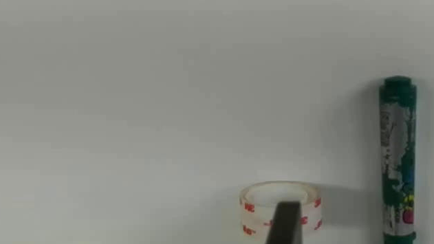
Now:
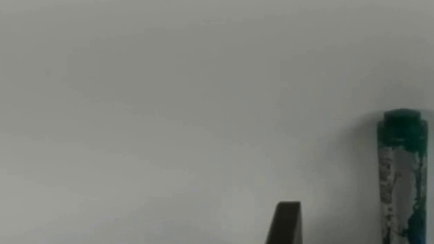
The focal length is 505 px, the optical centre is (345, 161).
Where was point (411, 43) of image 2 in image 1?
[405, 27]
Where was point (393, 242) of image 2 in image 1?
[390, 176]
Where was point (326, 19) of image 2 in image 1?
[342, 8]
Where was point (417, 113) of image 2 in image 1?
[408, 79]
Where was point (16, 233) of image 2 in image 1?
[105, 169]
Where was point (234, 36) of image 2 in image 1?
[273, 20]
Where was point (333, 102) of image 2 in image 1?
[346, 70]
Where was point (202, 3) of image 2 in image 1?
out of view
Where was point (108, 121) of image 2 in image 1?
[178, 83]
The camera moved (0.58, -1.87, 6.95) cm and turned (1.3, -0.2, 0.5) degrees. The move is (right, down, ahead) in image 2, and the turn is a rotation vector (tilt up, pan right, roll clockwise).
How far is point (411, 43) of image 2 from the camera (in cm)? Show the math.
Same point in image 1: (405, 27)
Lens distortion: small
Without the rotation = (405, 27) rotated by (-1.3, 0.2, -0.5) degrees = (405, 39)
Parallax in x = 405 − 411 = -6 px, too small to triangulate
Depth ≈ 19.5 cm
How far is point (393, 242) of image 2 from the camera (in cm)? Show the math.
Same point in image 1: (390, 176)
Lens distortion: small
Without the rotation = (390, 176) rotated by (-1.3, 0.2, -0.5) degrees = (392, 187)
Parallax in y = 187 − 242 = -55 px
Pixels from centre = 187 − 161 = 26 px
Depth = (focal length × move down − pixels from centre × move ahead) / parallax = (505 × (-1.87) − 26 × 6.95) / (-55) = (-944.35 − 180.7) / (-55) = -1125.05 / (-55) = 20.5 cm
